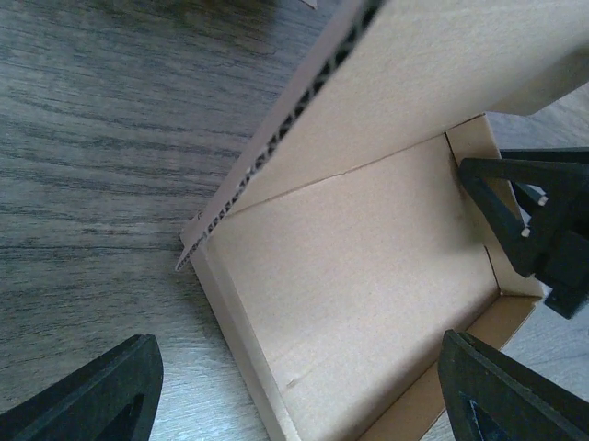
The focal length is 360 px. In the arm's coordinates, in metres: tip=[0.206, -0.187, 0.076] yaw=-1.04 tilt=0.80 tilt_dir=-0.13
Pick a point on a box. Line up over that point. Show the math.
Box: at (340, 247)
Going straight down, the gripper lands at: (225, 333)
Offset right in the picture: about 0.066 m
Offset up in the picture: about 0.038 m
Picture right, in the arm's axes = (cos(yaw), sin(yaw)) = (cos(-1.04), sin(-1.04)) = (0.506, -0.862)
Picture up, in the arm's axes = (-sin(yaw), cos(yaw)) = (0.862, 0.506)
Move = offset right * picture right + offset up * picture up = 0.066 * (0.506, -0.862) + 0.038 * (0.862, 0.506) = (0.066, -0.038) m
New position = tip + move = (0.206, -0.187) + (0.066, -0.038) = (0.272, -0.225) m
Distance to move = sqrt(0.066^2 + (-0.038)^2) = 0.076 m
Lined up before moving (within 0.02 m)? 0.076 >= 0.02, so no
